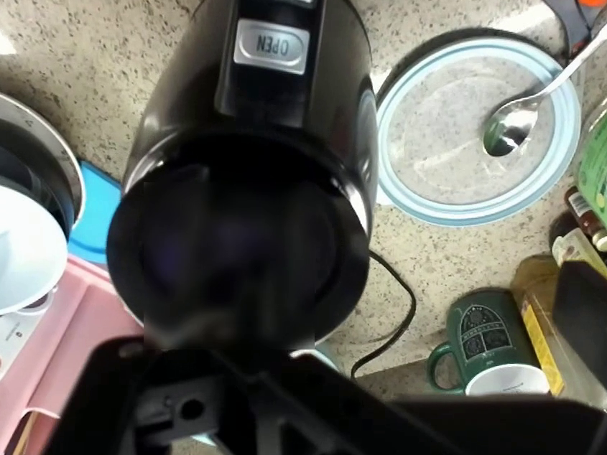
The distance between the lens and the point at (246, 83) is 23.4 cm.
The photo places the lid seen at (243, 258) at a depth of 21.8 cm.
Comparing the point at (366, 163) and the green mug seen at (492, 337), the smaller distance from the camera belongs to the point at (366, 163).
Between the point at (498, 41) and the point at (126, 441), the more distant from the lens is the point at (498, 41).
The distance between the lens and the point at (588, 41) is 42.1 cm.
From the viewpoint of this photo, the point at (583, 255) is 48.3 cm away.
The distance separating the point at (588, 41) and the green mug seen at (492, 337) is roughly 29.7 cm.
